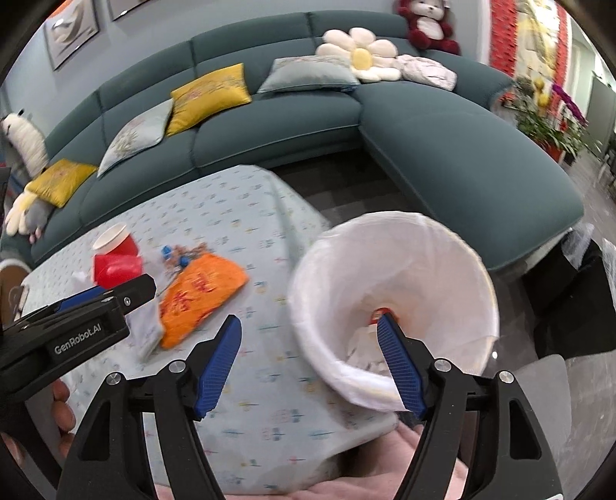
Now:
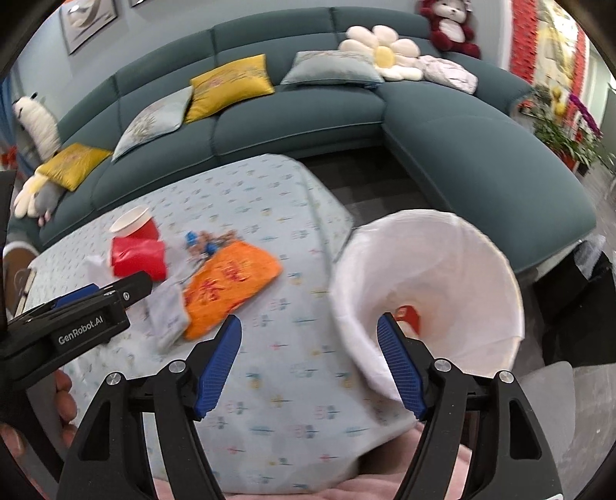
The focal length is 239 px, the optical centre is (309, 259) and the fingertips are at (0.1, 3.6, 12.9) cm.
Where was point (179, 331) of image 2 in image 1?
[155, 341]
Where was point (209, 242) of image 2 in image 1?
[182, 256]
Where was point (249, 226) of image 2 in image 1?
[220, 238]
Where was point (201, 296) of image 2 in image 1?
[173, 307]
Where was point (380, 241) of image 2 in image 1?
[344, 246]
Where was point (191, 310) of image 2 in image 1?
[166, 320]
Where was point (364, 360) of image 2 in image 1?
[321, 365]
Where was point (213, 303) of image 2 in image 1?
[184, 313]
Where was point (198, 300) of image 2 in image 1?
[171, 311]
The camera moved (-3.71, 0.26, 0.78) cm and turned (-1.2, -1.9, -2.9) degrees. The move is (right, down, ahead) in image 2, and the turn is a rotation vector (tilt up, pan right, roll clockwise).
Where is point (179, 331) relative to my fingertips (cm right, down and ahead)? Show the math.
In image 1: (155, 341)
Lens distortion: too large to triangulate
Depth by eye ≈ 24.9 cm
Right of the camera ≈ -15.8 cm
Down from the camera ≈ 8.8 cm
Offset = (right, down, depth) − fingertips = (-15.8, 8.8, 24.9) − (0.1, 3.6, 12.9) = (-15.9, 5.2, 12.0) cm
Between the fingers? no
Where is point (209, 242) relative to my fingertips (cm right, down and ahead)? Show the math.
In image 1: (182, 256)
Lens distortion: too large to triangulate
Depth by eye ≈ 33.4 cm
Right of the camera ≈ -14.9 cm
Down from the camera ≈ -2.4 cm
Offset = (right, down, depth) − fingertips = (-14.9, -2.4, 33.4) − (0.1, 3.6, 12.9) = (-15.0, -6.0, 20.5) cm
Between the fingers? no
